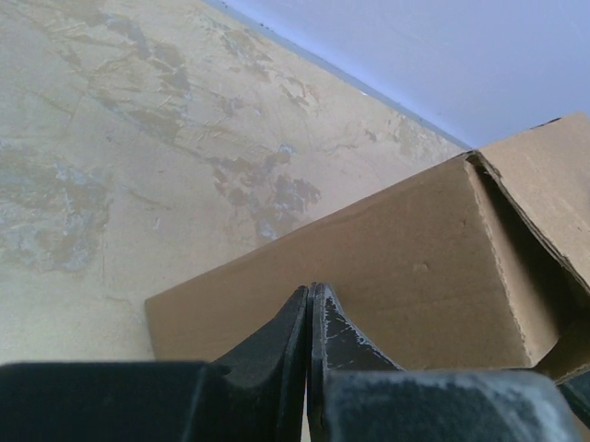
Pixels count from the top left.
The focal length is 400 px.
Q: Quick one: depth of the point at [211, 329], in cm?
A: approx. 21.2 centimetres
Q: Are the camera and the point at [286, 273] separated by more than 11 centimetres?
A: yes
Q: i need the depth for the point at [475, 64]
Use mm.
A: approx. 568 millimetres
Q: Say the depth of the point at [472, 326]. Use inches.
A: approx. 4.1 inches
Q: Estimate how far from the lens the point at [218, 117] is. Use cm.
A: approx. 38.9 centimetres
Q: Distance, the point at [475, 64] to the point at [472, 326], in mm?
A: approx. 577 millimetres
